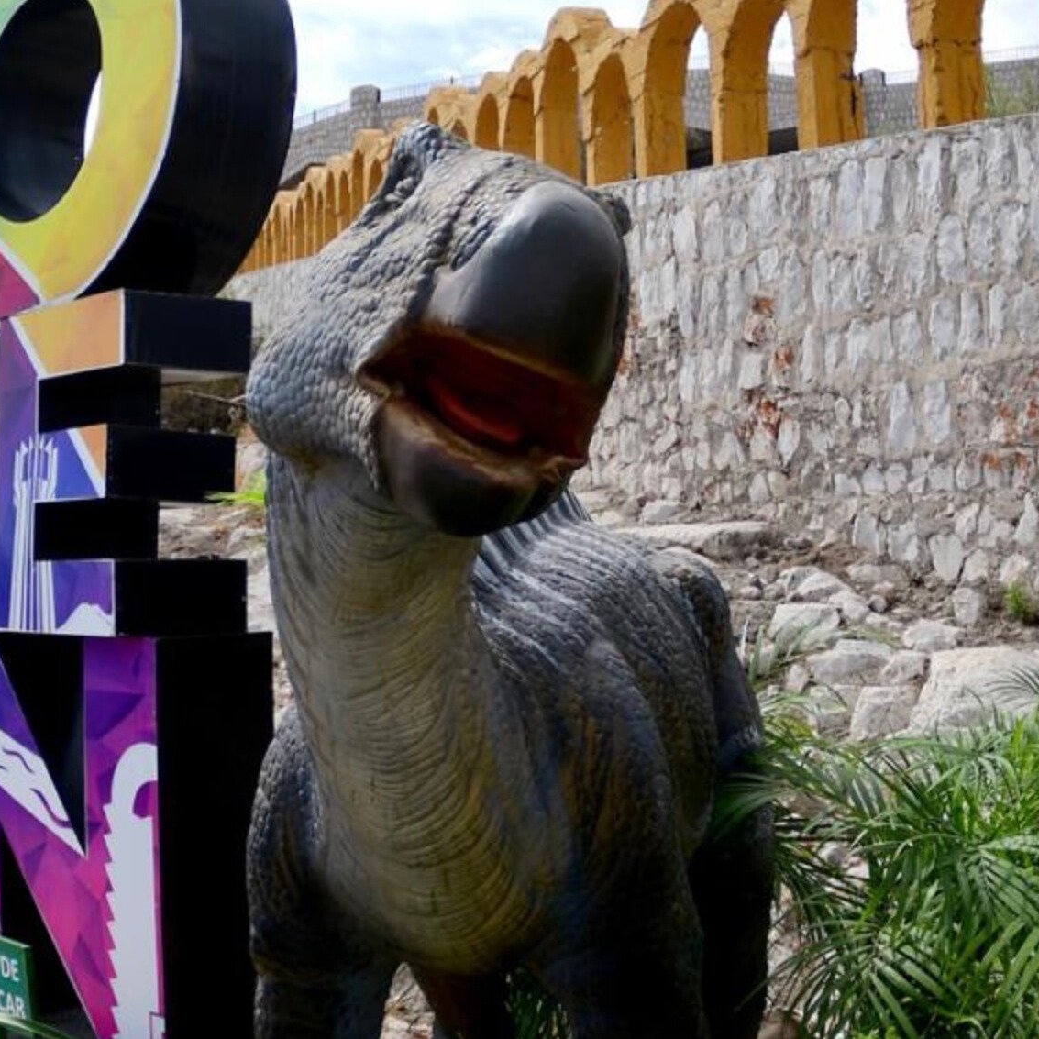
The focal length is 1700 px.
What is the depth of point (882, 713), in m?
5.645
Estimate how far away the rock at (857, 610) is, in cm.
678.9
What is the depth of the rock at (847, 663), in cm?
612.9
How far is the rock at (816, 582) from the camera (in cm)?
704.7
